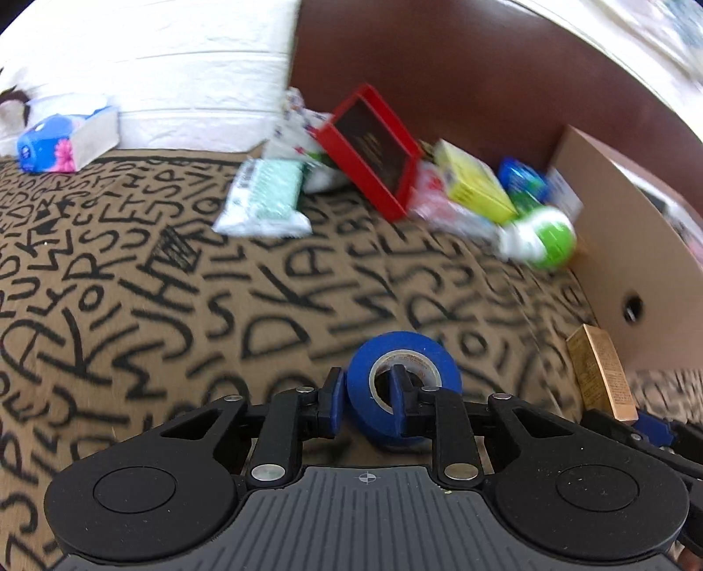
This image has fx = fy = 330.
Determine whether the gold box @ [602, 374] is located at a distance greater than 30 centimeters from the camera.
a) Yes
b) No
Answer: b
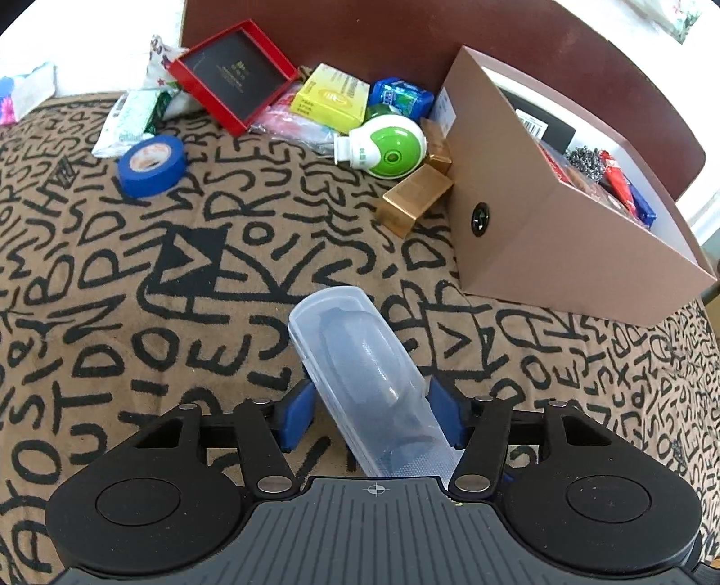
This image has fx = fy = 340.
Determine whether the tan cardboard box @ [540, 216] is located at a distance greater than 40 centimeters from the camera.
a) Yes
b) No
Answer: b
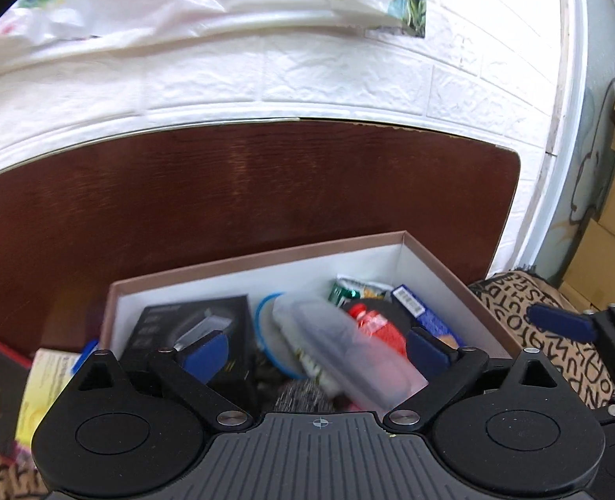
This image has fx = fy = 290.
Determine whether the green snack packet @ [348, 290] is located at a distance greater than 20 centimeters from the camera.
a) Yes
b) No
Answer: a
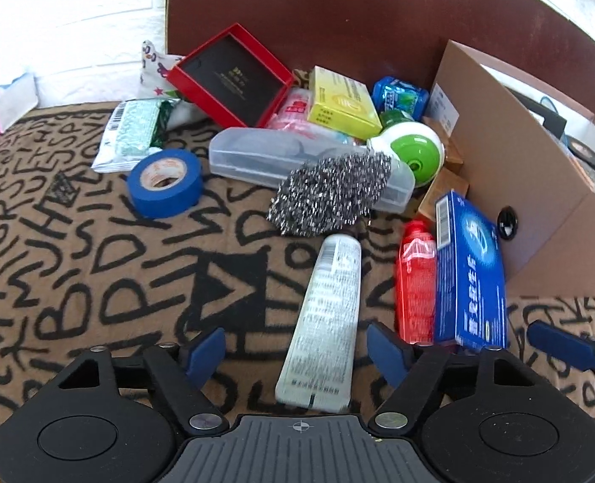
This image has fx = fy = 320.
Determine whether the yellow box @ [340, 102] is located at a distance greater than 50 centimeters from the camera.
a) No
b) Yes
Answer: a
